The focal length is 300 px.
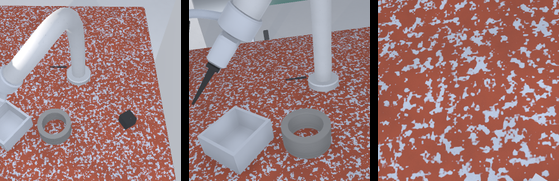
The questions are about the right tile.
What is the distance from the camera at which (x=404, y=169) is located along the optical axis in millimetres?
297

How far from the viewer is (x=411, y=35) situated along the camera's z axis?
363 millimetres

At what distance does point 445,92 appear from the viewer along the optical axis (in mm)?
321

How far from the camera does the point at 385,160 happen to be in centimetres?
30.6

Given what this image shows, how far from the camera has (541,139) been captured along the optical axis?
0.274 meters

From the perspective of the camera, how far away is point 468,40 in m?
0.341
